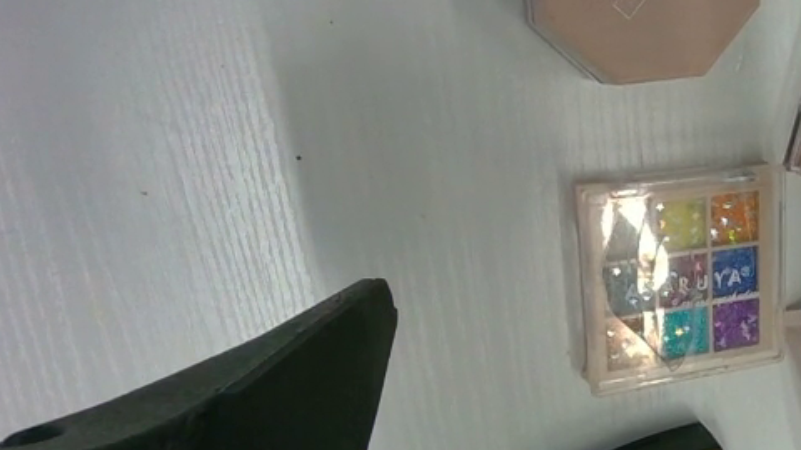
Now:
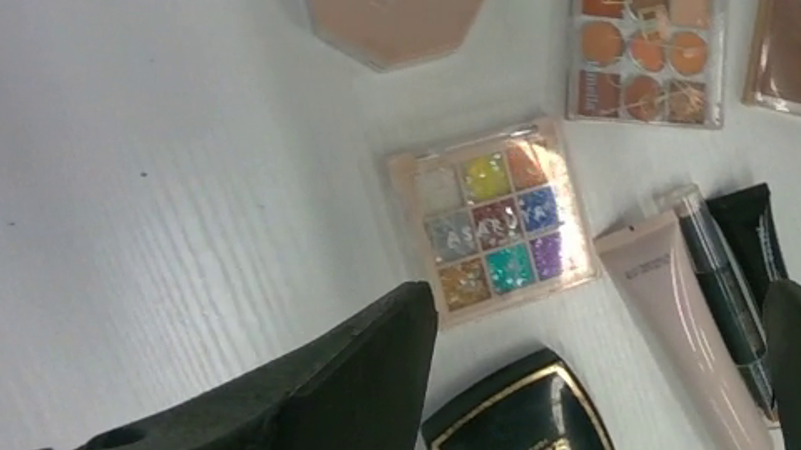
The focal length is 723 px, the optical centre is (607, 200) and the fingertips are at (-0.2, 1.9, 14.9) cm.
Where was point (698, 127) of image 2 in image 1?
out of view
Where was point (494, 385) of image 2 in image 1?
out of view
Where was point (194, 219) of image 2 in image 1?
[346, 219]
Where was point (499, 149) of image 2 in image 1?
[706, 194]
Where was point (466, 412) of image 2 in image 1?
out of view
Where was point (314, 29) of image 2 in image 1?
[527, 16]
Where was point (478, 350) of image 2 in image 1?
[629, 419]
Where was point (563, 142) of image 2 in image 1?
[778, 198]
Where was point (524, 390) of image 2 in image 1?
out of view
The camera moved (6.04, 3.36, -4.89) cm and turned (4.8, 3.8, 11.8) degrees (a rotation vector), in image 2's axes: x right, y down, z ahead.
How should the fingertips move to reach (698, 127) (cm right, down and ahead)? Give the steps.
Same point in image 1: out of view, so can't triangulate
Estimated depth: about 31.7 cm
Right of the camera = (x - centre x) * depth / focal length = (698 - 607) * 31.7 / 723 = 4.0 cm
Down from the camera = (y - centre y) * depth / focal length = (127 - 200) * 31.7 / 723 = -3.2 cm
From the fingertips = (right, down, depth) - fingertips = (4.0, -3.2, 31.7) - (-0.2, 1.9, 14.9) = (4.2, -5.1, 16.8) cm
Between the fingers? no
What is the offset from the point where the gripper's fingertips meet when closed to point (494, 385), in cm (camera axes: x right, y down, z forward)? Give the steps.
Same point in image 1: out of view, so can't triangulate
Estimated depth: about 28.6 cm
Right of the camera = (x - centre x) * depth / focal length = (494 - 607) * 28.6 / 723 = -4.5 cm
Down from the camera = (y - centre y) * depth / focal length = (385 - 200) * 28.6 / 723 = 7.3 cm
From the fingertips = (right, down, depth) - fingertips = (-4.5, 7.3, 28.6) - (-0.2, 1.9, 14.9) = (-4.3, 5.4, 13.7) cm
Between the fingers? no
